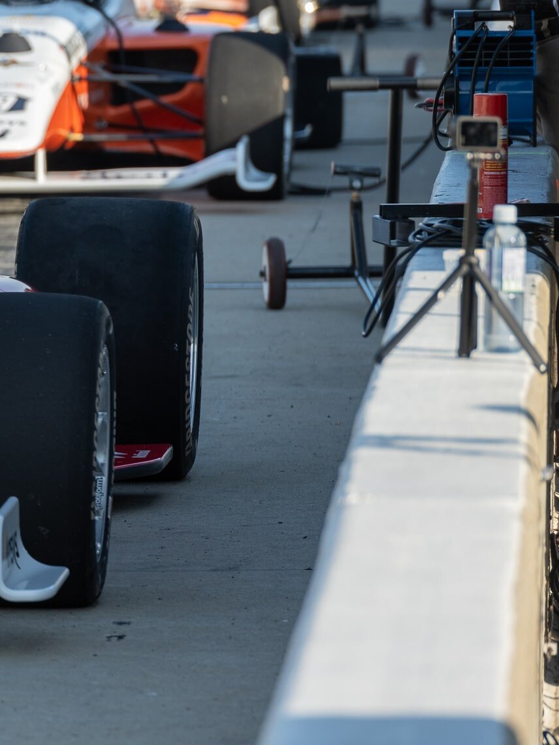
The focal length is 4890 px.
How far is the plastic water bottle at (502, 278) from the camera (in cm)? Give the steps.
Opposite edges: (507, 204), (501, 353)
Physical size ~ 32.4 cm
Size in pixels = sqrt((507 - 501)**2 + (353 - 204)**2) = 149 px
Distance = focal length * physical size / size in pixels = 4890 * 32.4 / 149 = 1063.3 cm
